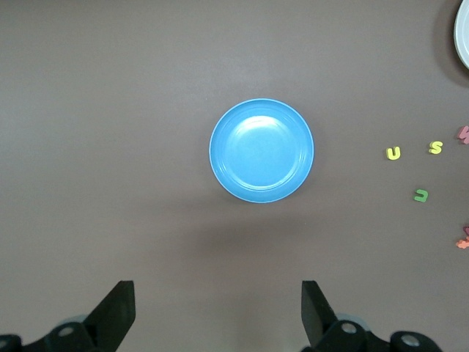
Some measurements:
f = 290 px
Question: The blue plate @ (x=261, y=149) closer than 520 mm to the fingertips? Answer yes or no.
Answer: yes

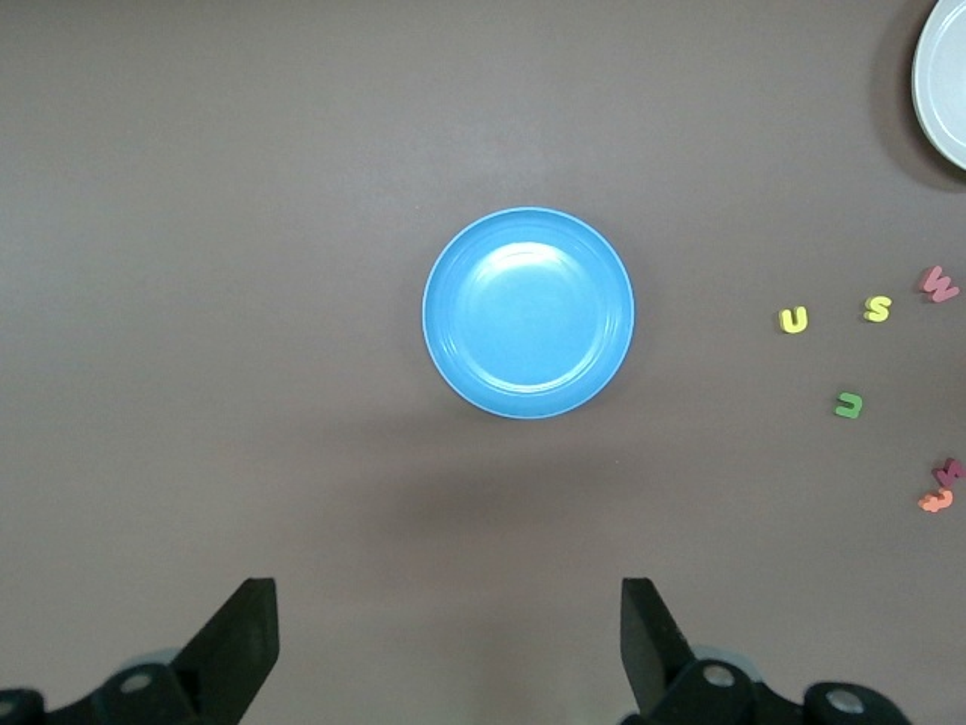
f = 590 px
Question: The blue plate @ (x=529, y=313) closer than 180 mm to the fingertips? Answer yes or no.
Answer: no

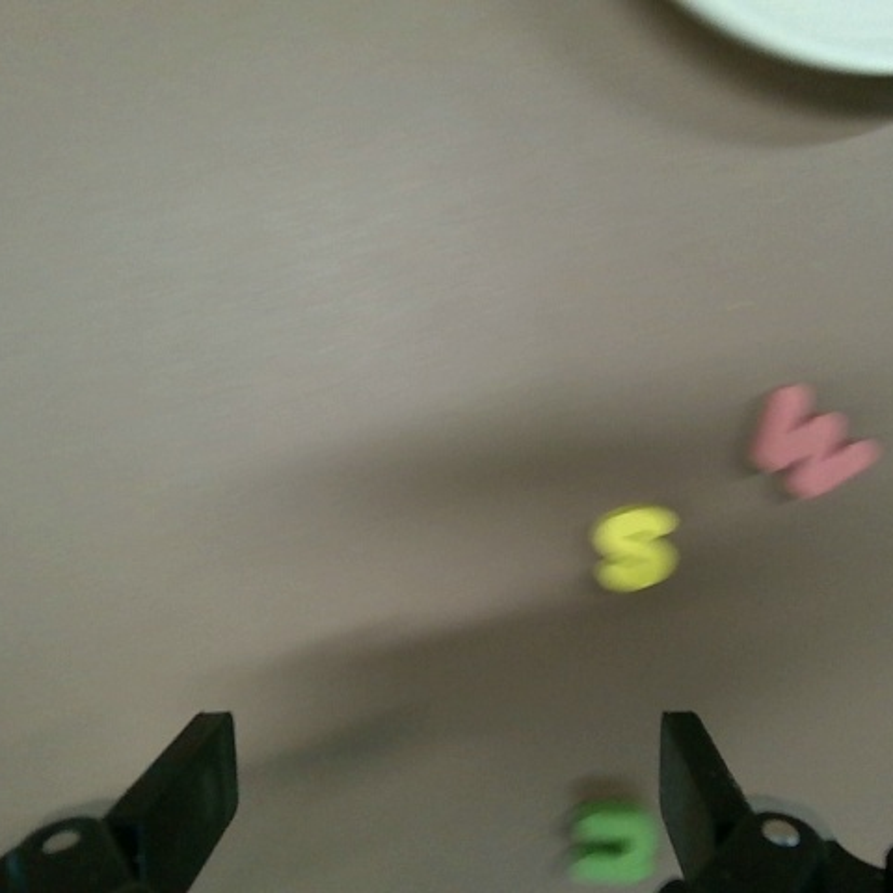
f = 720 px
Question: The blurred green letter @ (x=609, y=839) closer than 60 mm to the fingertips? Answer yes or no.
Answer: no

